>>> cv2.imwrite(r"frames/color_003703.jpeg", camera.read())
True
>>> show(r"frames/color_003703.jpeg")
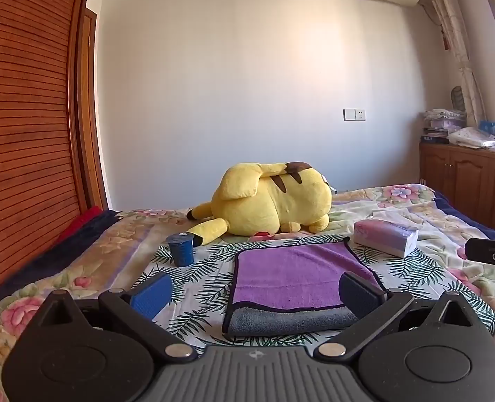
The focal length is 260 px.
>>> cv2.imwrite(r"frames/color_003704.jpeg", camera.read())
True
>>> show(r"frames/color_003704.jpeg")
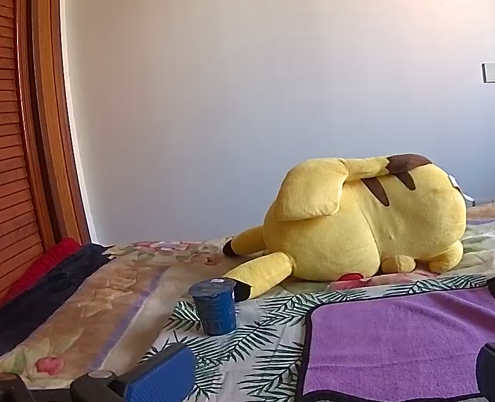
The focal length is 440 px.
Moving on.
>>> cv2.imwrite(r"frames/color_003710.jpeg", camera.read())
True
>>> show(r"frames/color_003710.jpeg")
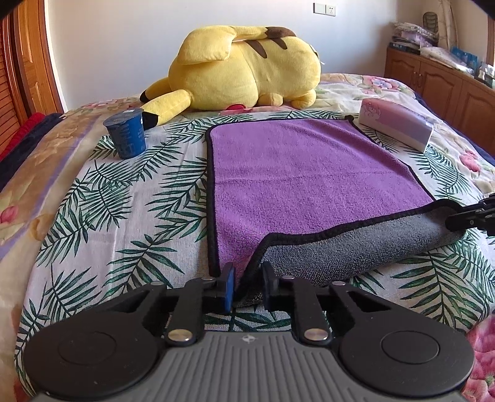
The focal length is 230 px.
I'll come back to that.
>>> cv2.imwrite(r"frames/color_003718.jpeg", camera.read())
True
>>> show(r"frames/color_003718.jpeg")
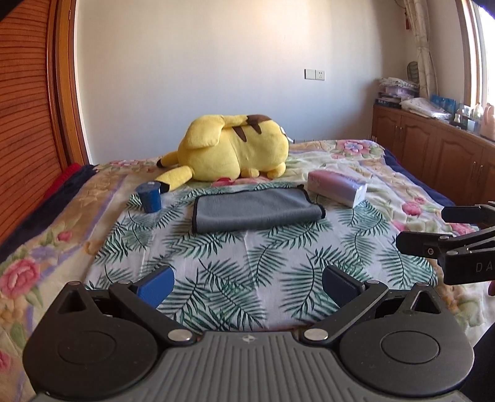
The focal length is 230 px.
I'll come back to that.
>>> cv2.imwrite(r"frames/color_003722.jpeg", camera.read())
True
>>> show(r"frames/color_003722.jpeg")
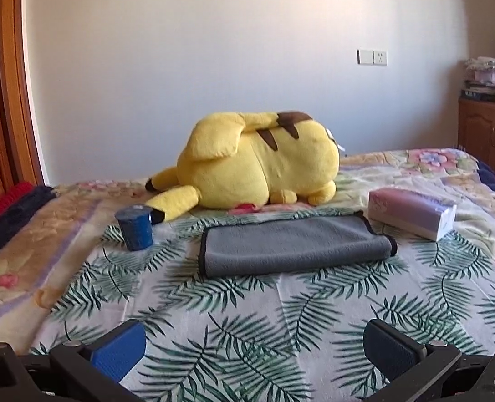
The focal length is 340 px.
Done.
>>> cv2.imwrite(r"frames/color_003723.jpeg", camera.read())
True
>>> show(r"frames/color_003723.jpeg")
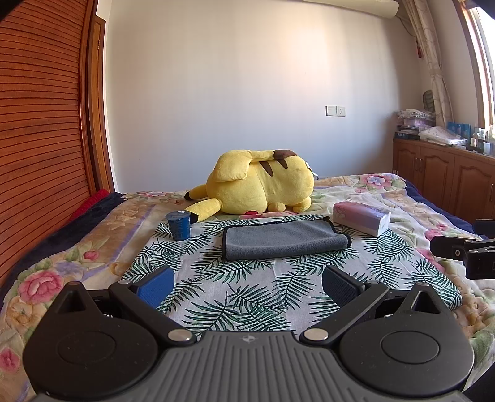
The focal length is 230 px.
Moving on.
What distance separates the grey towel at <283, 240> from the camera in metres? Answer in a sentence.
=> The range from the camera to the grey towel at <283, 240> is 0.54 meters.
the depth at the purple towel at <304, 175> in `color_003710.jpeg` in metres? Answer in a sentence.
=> The distance between the lens and the purple towel at <304, 175> in `color_003710.jpeg` is 0.26 meters.
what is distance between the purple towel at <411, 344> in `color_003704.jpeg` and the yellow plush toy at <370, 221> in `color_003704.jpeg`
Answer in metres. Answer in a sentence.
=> The distance separating the purple towel at <411, 344> in `color_003704.jpeg` and the yellow plush toy at <370, 221> in `color_003704.jpeg` is roughly 0.32 meters.
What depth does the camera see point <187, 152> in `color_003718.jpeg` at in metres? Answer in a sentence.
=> The range from the camera to point <187, 152> in `color_003718.jpeg` is 0.70 meters.
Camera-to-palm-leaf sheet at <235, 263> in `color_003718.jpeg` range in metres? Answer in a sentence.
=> The distance between the lens and the palm-leaf sheet at <235, 263> in `color_003718.jpeg` is 0.40 meters.
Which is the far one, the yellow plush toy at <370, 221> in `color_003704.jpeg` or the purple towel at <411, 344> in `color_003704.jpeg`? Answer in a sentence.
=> Of the yellow plush toy at <370, 221> in `color_003704.jpeg` and the purple towel at <411, 344> in `color_003704.jpeg`, the one sitting further away is the yellow plush toy.
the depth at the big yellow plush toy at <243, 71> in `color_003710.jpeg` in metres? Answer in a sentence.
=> From the look of it, the big yellow plush toy at <243, 71> in `color_003710.jpeg` is 0.45 meters from the camera.
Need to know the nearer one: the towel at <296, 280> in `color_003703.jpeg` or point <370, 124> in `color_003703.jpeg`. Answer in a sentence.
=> Comparing the towel at <296, 280> in `color_003703.jpeg` with point <370, 124> in `color_003703.jpeg`, the nearer to the camera is the towel at <296, 280> in `color_003703.jpeg`.
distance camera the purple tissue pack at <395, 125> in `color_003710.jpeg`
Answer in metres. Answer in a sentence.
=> The depth at the purple tissue pack at <395, 125> in `color_003710.jpeg` is 0.35 meters.
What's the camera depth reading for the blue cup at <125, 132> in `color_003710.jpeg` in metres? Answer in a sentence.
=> The blue cup at <125, 132> in `color_003710.jpeg` sits 0.29 meters from the camera.
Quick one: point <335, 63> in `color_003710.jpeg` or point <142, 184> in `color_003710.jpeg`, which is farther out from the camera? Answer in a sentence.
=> Looking at point <142, 184> in `color_003710.jpeg` and point <335, 63> in `color_003710.jpeg`, the one further back is point <335, 63> in `color_003710.jpeg`.
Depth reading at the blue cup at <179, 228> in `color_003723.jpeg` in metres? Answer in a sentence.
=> The blue cup at <179, 228> in `color_003723.jpeg` sits 0.57 meters from the camera.
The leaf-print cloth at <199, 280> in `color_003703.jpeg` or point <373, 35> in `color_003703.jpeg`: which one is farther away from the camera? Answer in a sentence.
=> Given the leaf-print cloth at <199, 280> in `color_003703.jpeg` and point <373, 35> in `color_003703.jpeg`, the farther one from the lens is point <373, 35> in `color_003703.jpeg`.
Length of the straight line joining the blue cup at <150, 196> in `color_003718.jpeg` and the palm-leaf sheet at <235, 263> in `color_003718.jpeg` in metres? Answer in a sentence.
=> The distance from the blue cup at <150, 196> in `color_003718.jpeg` to the palm-leaf sheet at <235, 263> in `color_003718.jpeg` is 0.29 meters.
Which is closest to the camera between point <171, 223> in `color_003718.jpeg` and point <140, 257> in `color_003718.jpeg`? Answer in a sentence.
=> Comparing how far point <171, 223> in `color_003718.jpeg` and point <140, 257> in `color_003718.jpeg` are from the camera, the nearer is point <140, 257> in `color_003718.jpeg`.
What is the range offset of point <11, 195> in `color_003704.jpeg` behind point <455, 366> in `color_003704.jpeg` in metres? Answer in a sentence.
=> The distance from the camera to point <11, 195> in `color_003704.jpeg` exceeds that to point <455, 366> in `color_003704.jpeg` by 0.44 meters.
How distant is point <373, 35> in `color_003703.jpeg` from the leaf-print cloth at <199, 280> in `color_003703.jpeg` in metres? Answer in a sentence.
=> In the real scene, the leaf-print cloth at <199, 280> in `color_003703.jpeg` and point <373, 35> in `color_003703.jpeg` are separated by 2.04 meters, point to point.
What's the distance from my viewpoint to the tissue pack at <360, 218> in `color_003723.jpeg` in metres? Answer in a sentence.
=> The tissue pack at <360, 218> in `color_003723.jpeg` is at a depth of 0.57 meters.
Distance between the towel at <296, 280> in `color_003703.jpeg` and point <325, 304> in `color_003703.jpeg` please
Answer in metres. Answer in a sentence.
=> Point <325, 304> in `color_003703.jpeg` lies at a distance from the towel at <296, 280> in `color_003703.jpeg` of about 0.09 meters.
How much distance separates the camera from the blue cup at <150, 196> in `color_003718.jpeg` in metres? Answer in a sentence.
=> The camera is separated from the blue cup at <150, 196> in `color_003718.jpeg` by 0.53 meters.
